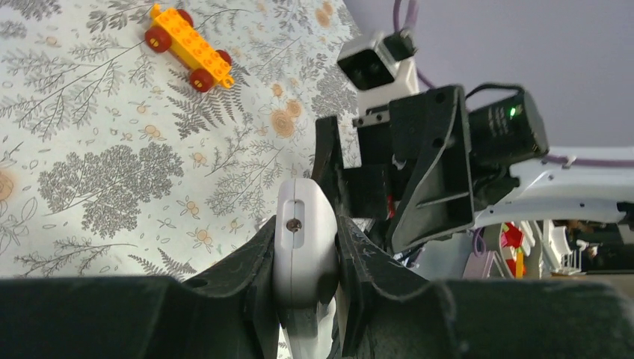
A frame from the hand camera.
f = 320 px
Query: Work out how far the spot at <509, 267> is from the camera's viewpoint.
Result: Around 35.4 in
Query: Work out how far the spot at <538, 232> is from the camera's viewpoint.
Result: Around 43.1 in
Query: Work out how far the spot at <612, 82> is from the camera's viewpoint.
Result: Around 23.3 in
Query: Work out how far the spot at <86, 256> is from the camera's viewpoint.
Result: Around 11.5 in
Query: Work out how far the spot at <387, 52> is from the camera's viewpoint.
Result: Around 10.2 in
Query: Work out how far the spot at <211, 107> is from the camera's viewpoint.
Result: Around 16.5 in
